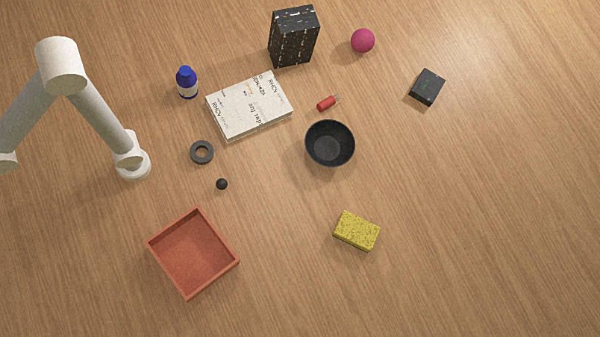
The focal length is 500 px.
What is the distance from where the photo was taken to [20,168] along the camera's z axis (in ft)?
3.855

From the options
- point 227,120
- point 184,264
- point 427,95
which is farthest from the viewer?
point 427,95

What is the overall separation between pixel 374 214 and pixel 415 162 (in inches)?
7.39

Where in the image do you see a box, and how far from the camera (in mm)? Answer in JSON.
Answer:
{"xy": [427, 87], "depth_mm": 1378}

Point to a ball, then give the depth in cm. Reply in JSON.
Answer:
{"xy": [363, 40], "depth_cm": 135.6}

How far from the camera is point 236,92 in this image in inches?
50.57

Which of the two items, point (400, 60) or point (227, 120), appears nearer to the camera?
point (227, 120)

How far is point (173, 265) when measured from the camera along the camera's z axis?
115.1cm

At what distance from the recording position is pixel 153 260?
3.775 feet

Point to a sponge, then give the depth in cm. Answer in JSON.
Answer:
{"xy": [356, 231], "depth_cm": 121.2}

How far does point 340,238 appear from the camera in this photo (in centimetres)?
121.6

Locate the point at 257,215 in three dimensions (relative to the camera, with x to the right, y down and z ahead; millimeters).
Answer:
(-103, 116, 1220)

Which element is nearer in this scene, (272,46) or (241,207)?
(241,207)

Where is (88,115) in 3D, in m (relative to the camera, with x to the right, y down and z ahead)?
(-0.370, -0.092, 0.868)

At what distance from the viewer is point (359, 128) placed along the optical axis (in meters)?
1.337

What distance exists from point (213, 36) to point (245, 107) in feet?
0.809

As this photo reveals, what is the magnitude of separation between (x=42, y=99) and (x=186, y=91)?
0.510 meters

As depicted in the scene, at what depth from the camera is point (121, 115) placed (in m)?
1.254

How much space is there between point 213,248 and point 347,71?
0.605 meters

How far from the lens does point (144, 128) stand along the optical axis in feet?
4.104

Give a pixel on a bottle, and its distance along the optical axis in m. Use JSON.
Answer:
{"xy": [186, 83], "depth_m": 1.221}
